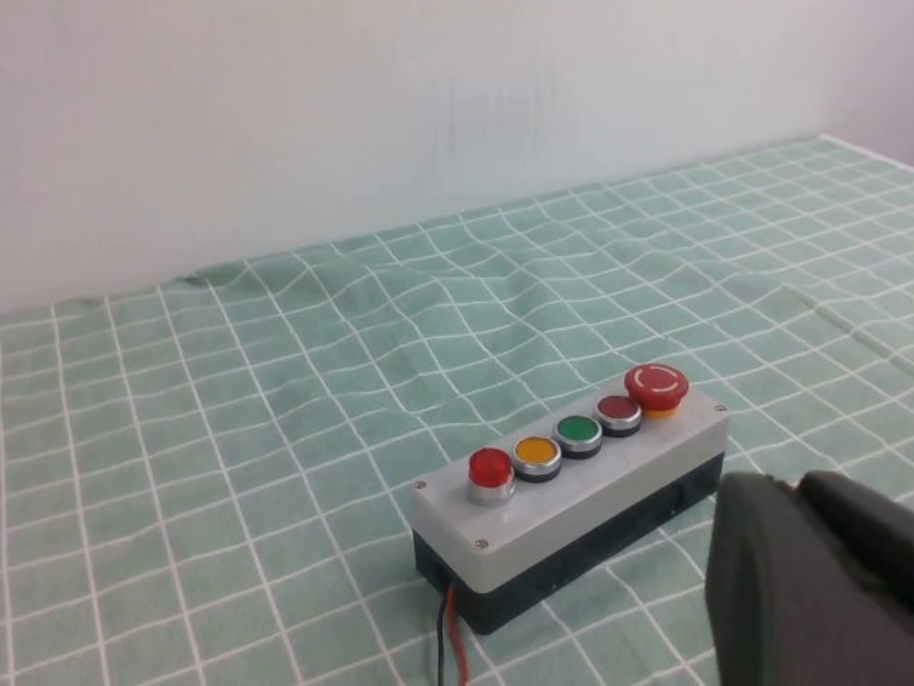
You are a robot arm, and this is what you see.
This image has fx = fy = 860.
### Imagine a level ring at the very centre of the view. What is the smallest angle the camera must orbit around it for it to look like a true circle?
56 degrees

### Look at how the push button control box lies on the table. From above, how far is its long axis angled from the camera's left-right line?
35 degrees

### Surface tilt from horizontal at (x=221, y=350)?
0 degrees

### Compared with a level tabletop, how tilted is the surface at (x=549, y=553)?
89 degrees

